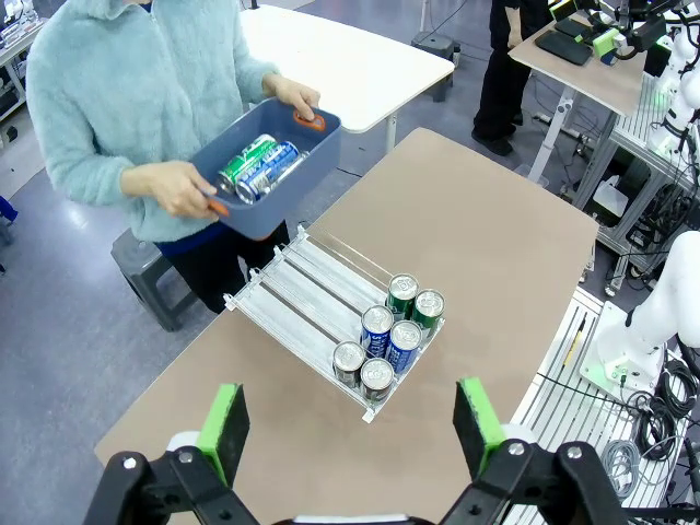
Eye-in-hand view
Using depth, how far is pixel (269,290) from pixel (256,18)? (in inches) Roughly is fine.

60

What depth does the camera see pixel (333,292) at? (in inches) Roughly is fine.

32

Which is closer to the camera if you compare the dark blue bin near (275,213) and pixel (256,18)?

dark blue bin near (275,213)

depth of pixel (423,152) relative to pixel (269,290), how much more
(in inches) Roughly is fine.

9

Could you estimate how far pixel (138,34) is from the camera? (in inches) Roughly is fine.

20

How much distance separates the camera from pixel (464,198)? (in inches) Roughly is fine.

38

Give the depth of pixel (49,242) relative to the camera. (in inches) Roughly is fine.

79

